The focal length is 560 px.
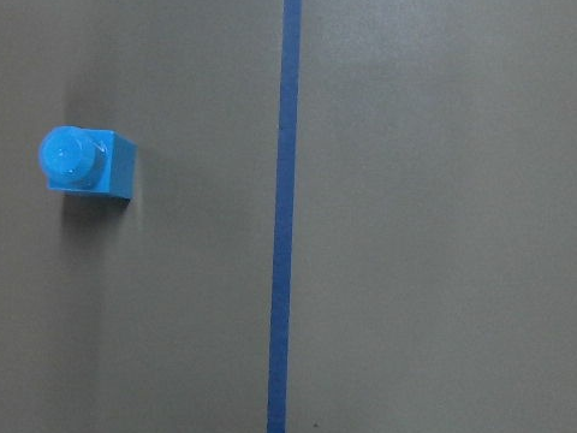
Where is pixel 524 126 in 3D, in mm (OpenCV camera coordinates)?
(129, -49, 305)

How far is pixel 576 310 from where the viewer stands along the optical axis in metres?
0.299

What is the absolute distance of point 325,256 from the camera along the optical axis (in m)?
0.303

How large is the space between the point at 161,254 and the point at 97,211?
0.044m

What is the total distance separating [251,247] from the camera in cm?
30.5

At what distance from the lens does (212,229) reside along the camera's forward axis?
1.003 feet

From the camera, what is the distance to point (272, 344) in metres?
0.301

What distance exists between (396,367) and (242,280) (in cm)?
9.4

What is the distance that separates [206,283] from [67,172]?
95 mm

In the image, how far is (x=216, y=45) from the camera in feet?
1.022

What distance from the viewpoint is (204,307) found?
0.995ft

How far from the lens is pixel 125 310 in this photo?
304 millimetres

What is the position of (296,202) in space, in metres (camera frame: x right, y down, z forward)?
(0.004, -0.008, 0.305)

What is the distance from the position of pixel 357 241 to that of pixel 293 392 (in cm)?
8.8

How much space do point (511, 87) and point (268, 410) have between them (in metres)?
0.219

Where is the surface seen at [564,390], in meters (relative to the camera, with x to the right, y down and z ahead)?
(0.144, 0.091, 0.297)

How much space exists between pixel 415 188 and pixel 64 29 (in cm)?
21.9

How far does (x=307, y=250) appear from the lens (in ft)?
0.996
